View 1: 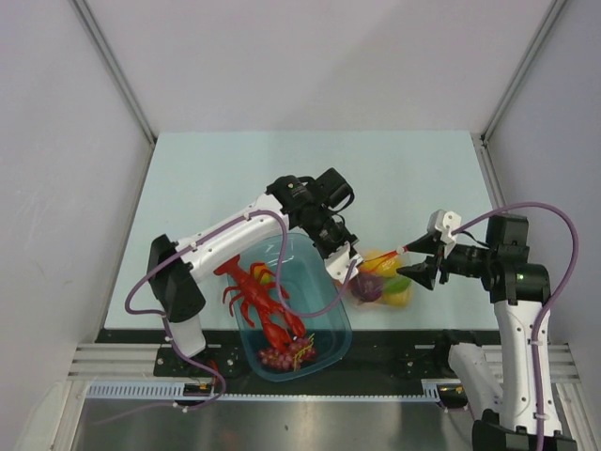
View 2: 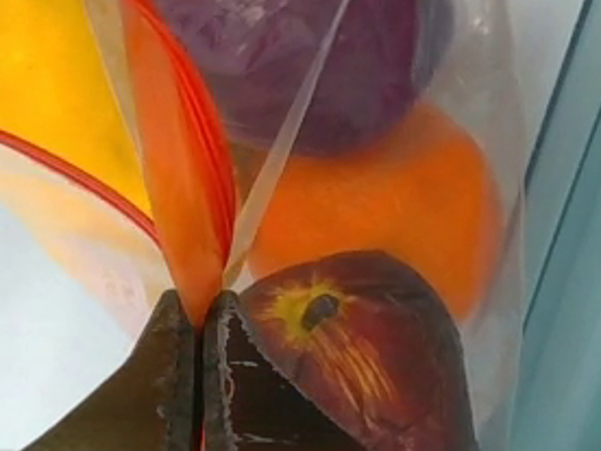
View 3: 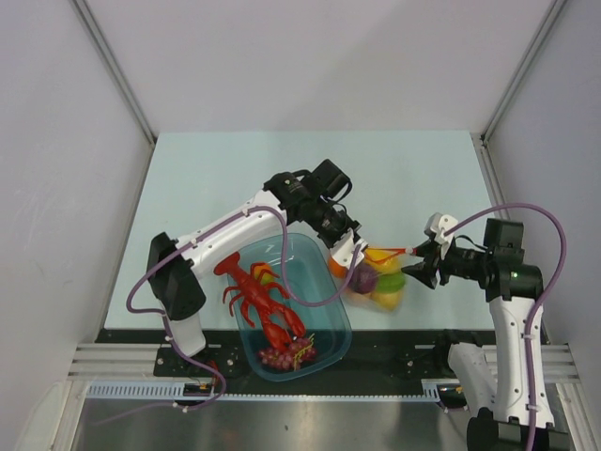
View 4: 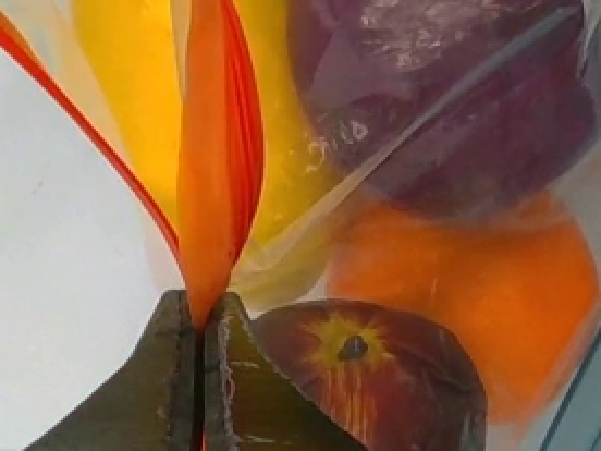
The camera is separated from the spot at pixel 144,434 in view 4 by 85 mm.
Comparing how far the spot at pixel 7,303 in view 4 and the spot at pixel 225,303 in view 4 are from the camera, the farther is the spot at pixel 7,303 in view 4.
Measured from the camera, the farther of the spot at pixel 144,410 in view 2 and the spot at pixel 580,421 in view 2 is the spot at pixel 580,421 in view 2.
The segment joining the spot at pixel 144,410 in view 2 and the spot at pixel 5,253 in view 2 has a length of 339 mm.
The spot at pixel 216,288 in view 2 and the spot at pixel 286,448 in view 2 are 55 mm apart.
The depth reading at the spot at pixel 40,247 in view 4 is 422 mm.
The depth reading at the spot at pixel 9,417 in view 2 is 429 mm.
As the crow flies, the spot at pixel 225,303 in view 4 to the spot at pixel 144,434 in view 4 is 52 mm.
